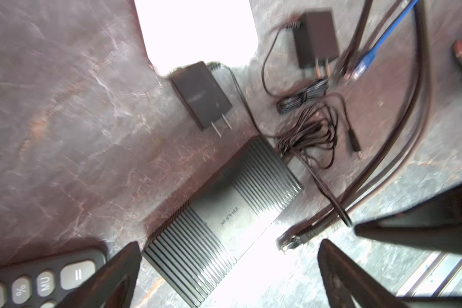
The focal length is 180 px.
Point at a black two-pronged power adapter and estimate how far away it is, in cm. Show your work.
Location: (202, 96)
Edges: (188, 109), (221, 88)
Apparent size = sqrt((221 - 188)^2 + (109 - 88)^2) = 39 px
Actual size ≈ 3.5 cm
Distance from the camera = focal length * actual size / apparent size = 180 * 3.5 / 39 = 16.2 cm
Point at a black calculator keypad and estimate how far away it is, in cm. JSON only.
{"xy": [38, 280], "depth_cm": 13.6}
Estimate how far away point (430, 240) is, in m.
0.096
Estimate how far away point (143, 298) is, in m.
0.168
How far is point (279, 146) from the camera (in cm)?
20.2
